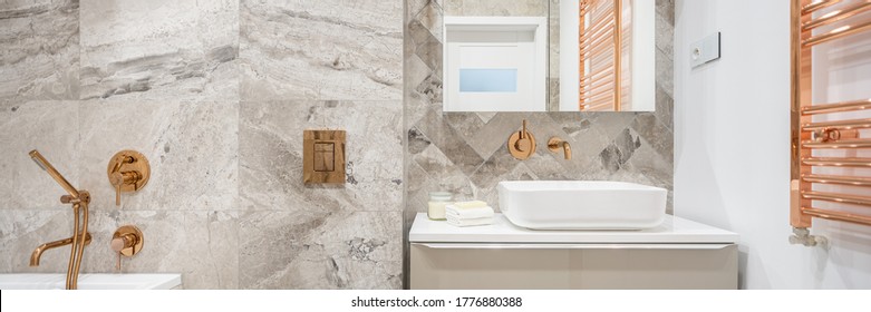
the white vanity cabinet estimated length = 3.3 ft.
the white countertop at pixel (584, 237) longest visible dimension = 3.3 ft.
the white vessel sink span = 1.7 ft.
